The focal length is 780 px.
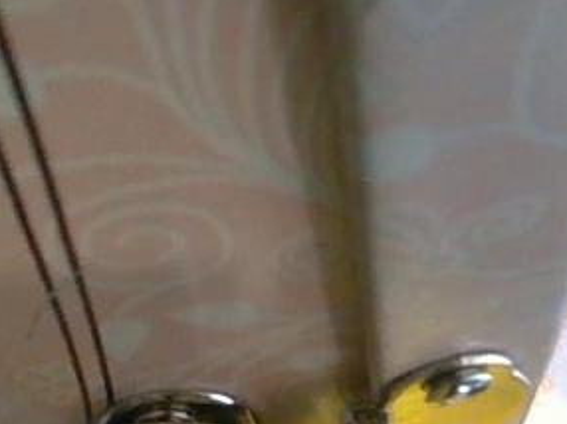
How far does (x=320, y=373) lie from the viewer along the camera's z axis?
0.064 metres

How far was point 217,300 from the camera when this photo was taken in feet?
0.178

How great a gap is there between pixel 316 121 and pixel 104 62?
1.2 cm

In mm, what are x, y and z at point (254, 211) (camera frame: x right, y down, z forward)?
(-2, 0, 47)

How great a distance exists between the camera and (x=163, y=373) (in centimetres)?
6.2

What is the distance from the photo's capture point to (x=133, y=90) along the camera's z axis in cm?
3.8

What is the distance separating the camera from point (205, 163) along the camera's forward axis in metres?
0.043

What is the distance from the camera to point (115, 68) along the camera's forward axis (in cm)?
3.7

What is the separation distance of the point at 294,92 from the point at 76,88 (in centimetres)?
1.1

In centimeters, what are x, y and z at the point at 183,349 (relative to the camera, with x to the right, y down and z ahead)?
(-0.8, 1.1, 5.9)

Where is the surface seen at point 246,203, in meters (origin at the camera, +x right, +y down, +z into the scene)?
(-0.002, 0.000, 0.046)

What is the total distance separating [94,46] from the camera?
0.036 metres

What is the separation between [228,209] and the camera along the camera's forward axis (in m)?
0.047

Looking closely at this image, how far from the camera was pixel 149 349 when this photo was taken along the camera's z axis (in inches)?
2.31

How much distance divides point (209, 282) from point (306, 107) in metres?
0.016
